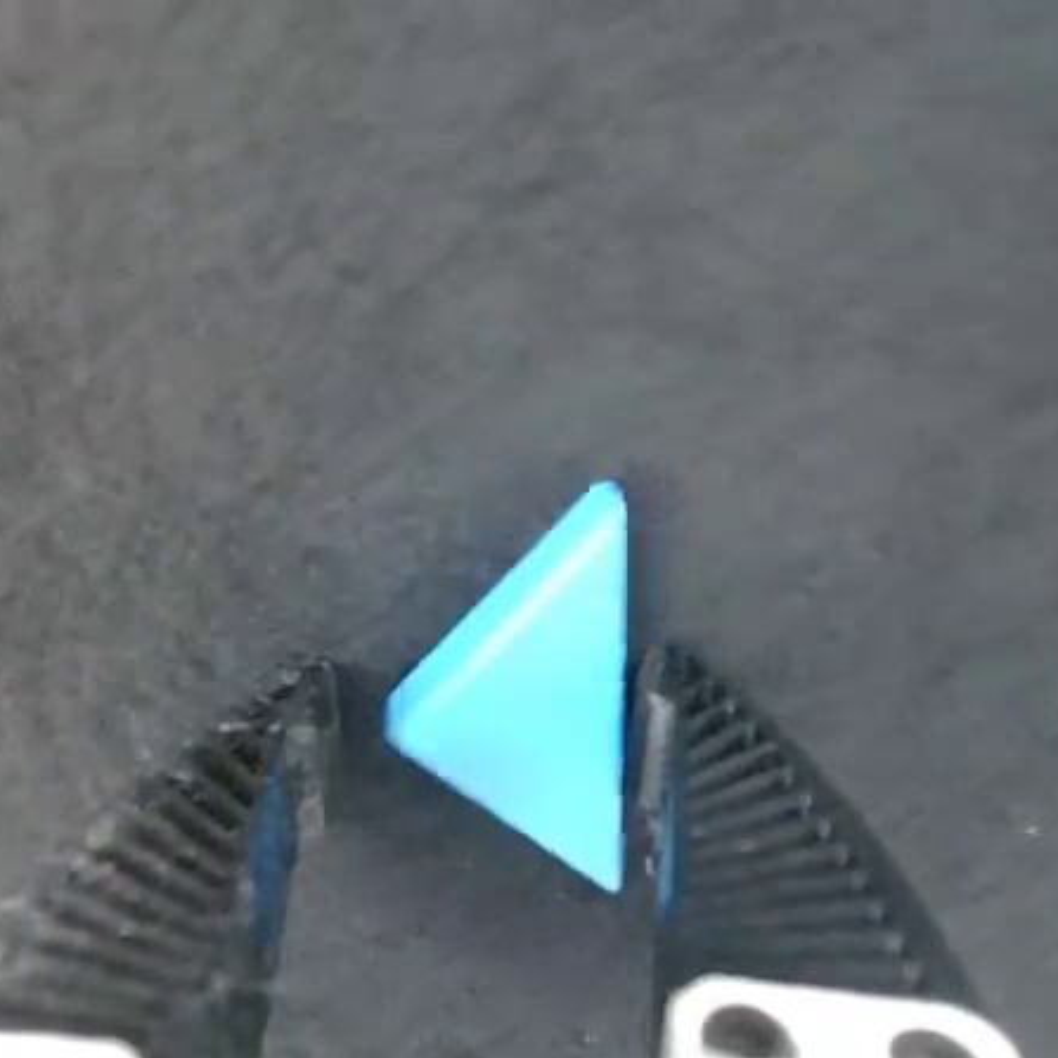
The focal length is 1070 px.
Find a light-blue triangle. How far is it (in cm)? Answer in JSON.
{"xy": [533, 694], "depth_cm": 11.4}
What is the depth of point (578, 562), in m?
0.109
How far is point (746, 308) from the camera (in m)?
0.105
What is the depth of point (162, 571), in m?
0.112
